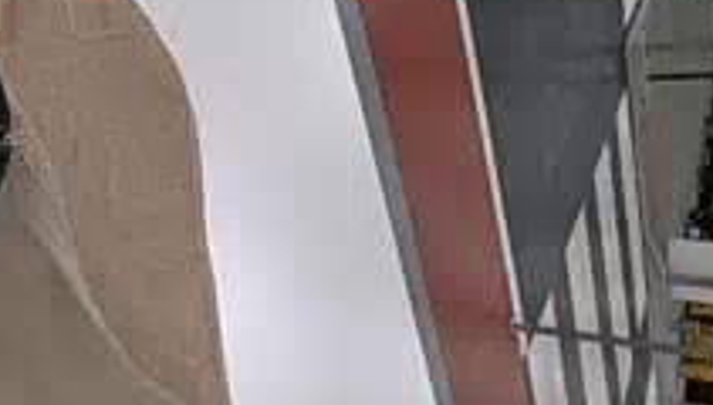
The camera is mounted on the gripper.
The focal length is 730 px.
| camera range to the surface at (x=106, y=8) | 38.4 cm |
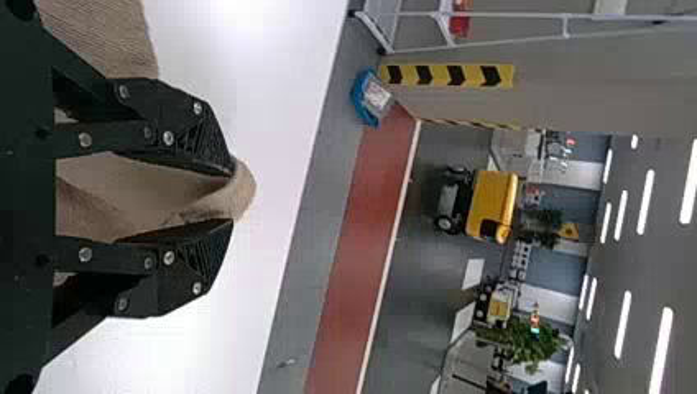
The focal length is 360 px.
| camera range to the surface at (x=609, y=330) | 789.6 cm |
